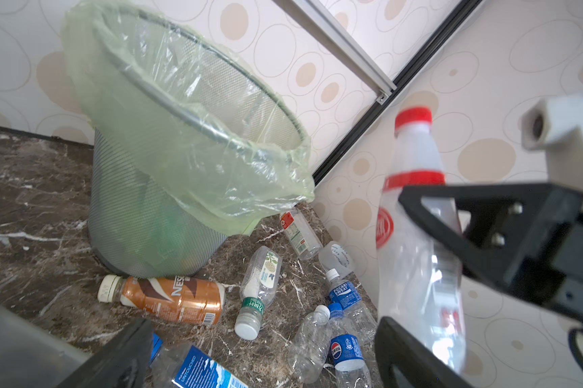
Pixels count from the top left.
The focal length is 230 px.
**Question:** To end up at the bin at (151, 228), should the white red-capped bottle at (414, 245) be nudged left or right?
(a) right
(b) left
**Answer:** b

**Question:** Which side of the brown-labelled bottle at (172, 297) is the white red-capped bottle at (414, 245) on in the image, left or right?
(a) left
(b) right
**Answer:** b

**Question:** hey, quick one: if someone slid the white red-capped bottle at (414, 245) over to the bin at (151, 228), would it be getting closer to the camera or farther from it?
(a) closer
(b) farther
**Answer:** b

**Question:** With the bin at (151, 228) as the fixed target, is the brown-labelled bottle at (172, 297) moved down or up in the image?
(a) up
(b) down
**Answer:** a

**Question:** After a forward step of 8 centimetres, would the gripper's fingertips sit short of the brown-labelled bottle at (172, 297)?
(a) Yes
(b) No
**Answer:** a

